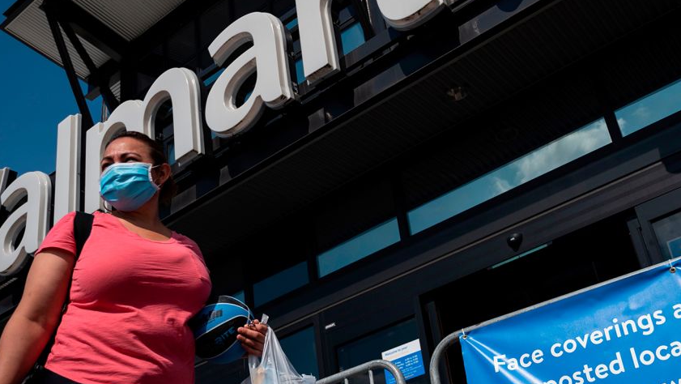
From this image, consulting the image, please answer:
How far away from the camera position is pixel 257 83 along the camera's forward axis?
20.6 ft

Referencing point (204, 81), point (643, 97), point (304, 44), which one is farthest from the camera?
point (204, 81)

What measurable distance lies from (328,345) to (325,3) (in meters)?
3.09

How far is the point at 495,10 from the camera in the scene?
4966mm

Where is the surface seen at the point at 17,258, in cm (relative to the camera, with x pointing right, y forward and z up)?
(-350, 773, -73)

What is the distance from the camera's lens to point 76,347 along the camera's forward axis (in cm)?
181

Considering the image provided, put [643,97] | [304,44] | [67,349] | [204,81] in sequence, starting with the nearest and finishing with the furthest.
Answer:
[67,349]
[643,97]
[304,44]
[204,81]

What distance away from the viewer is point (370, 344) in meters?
5.93

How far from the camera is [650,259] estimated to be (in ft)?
15.1

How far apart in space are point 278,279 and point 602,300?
4326 millimetres

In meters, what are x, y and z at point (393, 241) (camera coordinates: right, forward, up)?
(0.49, 6.16, -0.46)

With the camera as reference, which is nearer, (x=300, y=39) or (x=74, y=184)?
(x=300, y=39)

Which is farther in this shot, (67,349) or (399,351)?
(399,351)

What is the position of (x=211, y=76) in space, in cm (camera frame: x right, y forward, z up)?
(-166, 901, 150)

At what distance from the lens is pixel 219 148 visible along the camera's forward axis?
21.8ft

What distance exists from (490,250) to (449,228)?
0.45 m

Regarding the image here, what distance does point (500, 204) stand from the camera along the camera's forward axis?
5.54 m

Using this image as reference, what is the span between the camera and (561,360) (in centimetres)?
313

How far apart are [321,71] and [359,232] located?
5.29 ft

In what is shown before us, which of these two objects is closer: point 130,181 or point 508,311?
point 130,181

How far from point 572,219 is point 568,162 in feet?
1.57

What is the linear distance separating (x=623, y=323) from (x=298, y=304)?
4003mm

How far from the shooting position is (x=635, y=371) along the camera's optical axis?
287 cm
